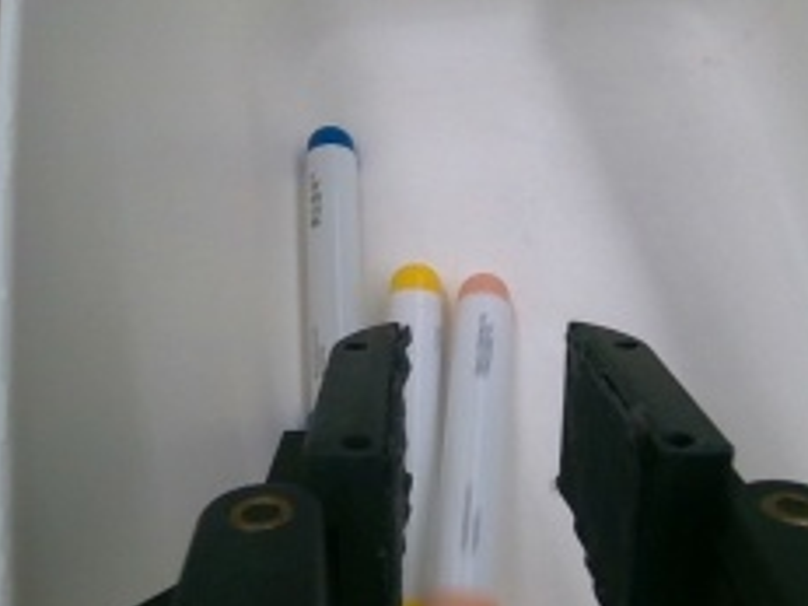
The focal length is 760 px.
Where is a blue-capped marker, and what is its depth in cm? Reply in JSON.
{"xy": [330, 243], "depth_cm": 20.9}
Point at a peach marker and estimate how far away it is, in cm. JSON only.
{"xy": [473, 492], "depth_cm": 19.7}
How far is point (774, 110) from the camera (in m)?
0.24
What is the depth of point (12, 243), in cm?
7.5
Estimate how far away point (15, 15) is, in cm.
8.1
